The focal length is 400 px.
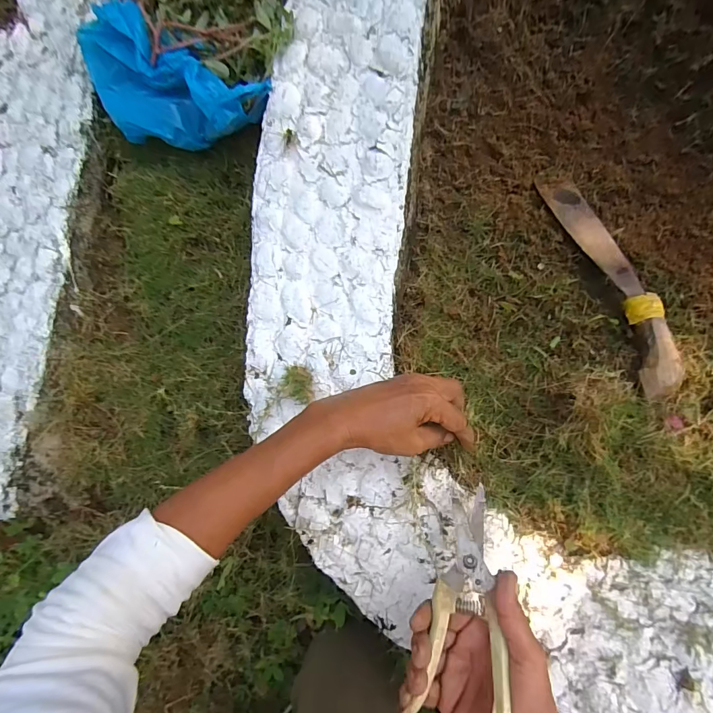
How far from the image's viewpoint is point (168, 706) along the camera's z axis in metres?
0.552

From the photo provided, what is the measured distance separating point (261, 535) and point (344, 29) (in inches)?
25.14

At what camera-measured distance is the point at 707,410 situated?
385 millimetres

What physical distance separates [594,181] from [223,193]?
0.493 m

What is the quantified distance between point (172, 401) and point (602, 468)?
1.714ft

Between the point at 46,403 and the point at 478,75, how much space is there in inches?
29.57

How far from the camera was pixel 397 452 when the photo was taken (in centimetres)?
32.8

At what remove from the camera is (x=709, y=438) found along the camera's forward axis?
0.365 metres

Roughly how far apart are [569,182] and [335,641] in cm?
67.2

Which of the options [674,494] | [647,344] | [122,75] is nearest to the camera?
[674,494]

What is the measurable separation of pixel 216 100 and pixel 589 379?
508 millimetres

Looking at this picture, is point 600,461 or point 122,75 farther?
point 122,75

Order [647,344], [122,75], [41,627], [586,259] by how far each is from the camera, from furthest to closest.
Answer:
[122,75], [586,259], [647,344], [41,627]

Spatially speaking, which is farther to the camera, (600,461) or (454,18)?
(454,18)

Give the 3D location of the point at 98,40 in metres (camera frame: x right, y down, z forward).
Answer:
(-0.312, -0.380, 0.526)

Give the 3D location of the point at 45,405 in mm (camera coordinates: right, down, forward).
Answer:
(-424, 69, 560)

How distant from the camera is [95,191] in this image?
58.4cm

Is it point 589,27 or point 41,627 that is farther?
point 589,27

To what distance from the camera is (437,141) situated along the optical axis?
21.60 inches

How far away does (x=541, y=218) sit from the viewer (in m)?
0.514

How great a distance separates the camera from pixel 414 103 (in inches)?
17.47

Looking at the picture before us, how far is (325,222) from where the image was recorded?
44.6 cm

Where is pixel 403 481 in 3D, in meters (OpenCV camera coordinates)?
(0.048, 0.127, 0.396)
